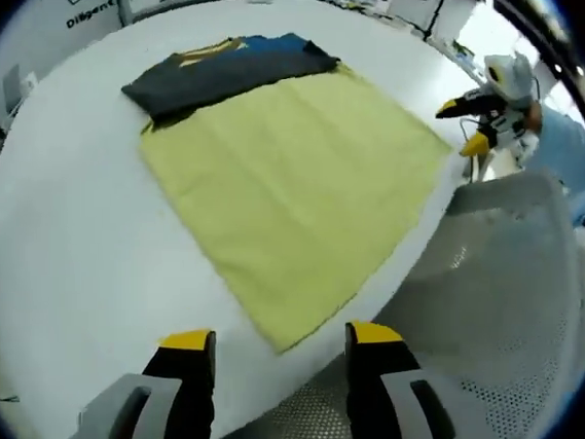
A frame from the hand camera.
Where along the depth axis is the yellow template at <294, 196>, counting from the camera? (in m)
It's 0.181 m away.

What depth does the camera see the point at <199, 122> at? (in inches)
Depth: 7.8 in.

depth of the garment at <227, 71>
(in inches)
The garment at <227, 71> sits about 9.6 in away.

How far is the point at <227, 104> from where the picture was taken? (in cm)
It's about 21.7 cm away.

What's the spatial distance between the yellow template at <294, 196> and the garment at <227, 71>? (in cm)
Roughly 21.8 cm.

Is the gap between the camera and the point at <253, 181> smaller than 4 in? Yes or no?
No

